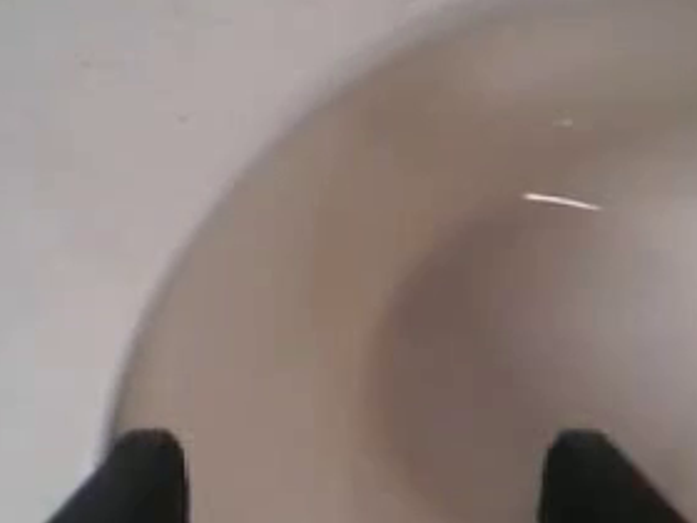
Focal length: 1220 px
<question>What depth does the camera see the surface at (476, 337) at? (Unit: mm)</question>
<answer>172</answer>
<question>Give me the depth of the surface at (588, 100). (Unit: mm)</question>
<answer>168</answer>
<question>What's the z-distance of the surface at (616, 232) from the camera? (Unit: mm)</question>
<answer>174</answer>
